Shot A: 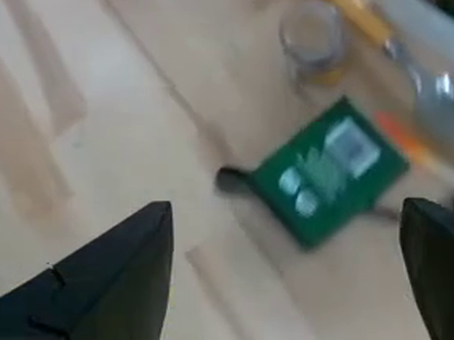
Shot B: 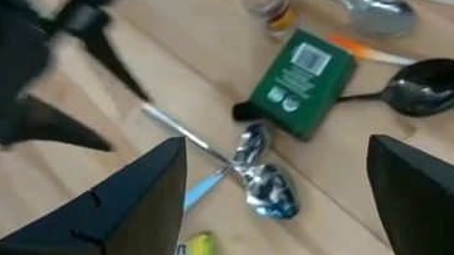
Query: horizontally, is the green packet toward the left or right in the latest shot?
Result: right
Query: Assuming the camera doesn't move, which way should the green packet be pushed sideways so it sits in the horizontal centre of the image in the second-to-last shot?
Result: left
